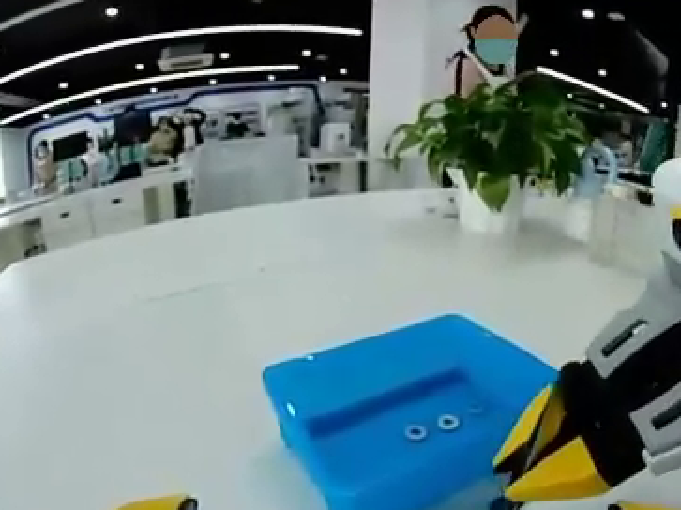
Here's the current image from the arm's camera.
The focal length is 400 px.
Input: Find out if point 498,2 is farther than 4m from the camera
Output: No.
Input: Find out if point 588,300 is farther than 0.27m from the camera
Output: Yes.
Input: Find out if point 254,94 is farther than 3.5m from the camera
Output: Yes.
